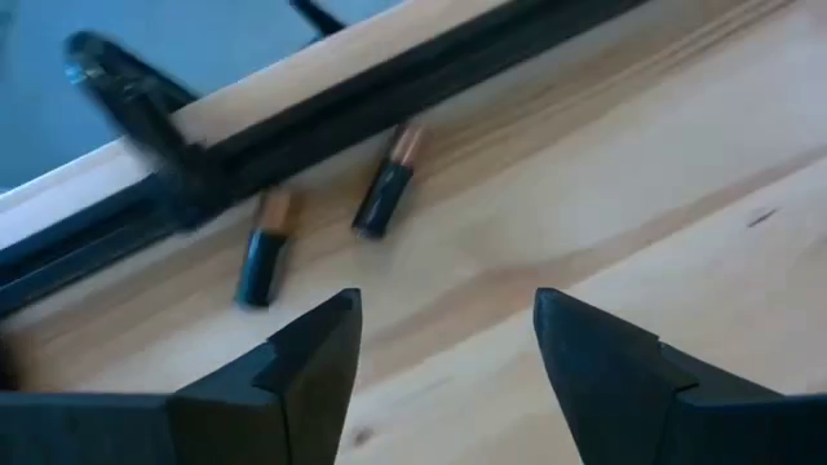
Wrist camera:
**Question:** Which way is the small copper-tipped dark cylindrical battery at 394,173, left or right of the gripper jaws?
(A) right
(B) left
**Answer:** (B) left

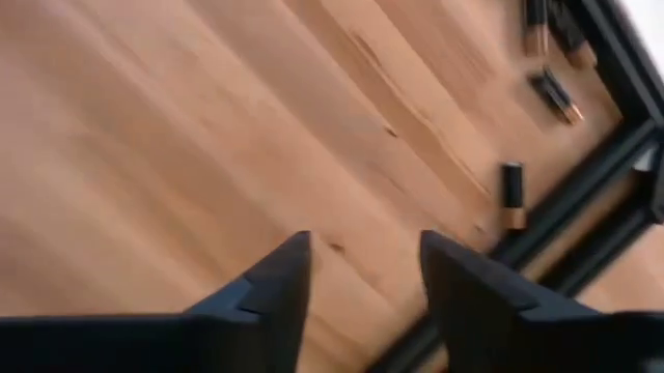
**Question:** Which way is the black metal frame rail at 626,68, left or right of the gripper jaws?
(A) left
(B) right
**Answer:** (B) right

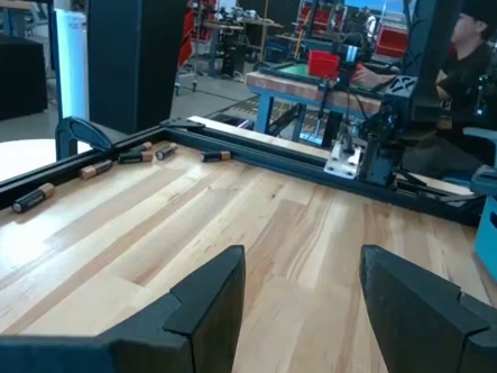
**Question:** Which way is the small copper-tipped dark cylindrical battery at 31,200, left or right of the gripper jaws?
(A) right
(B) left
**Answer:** (B) left

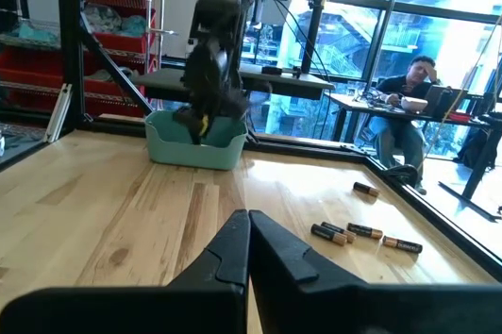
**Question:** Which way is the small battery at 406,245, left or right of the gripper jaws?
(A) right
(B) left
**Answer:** (A) right

